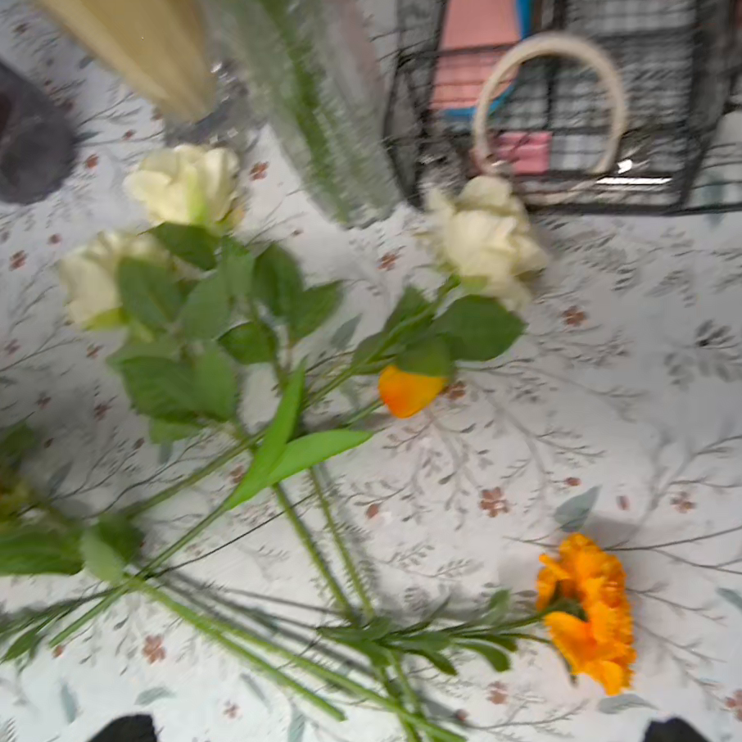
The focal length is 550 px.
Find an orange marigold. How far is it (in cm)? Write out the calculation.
Location: (583, 580)
Opposite edges: (545, 622), (630, 609)
Size in pixels = √((630 − 545)² + (622 − 609)²) = 86 px
Actual size ≈ 4.2 cm
Distance = focal length × actual size / size in pixels = 550 × 4.2 / 86 = 26.9 cm
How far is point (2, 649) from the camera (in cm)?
41.0
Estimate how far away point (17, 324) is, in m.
0.48
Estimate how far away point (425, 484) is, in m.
0.36
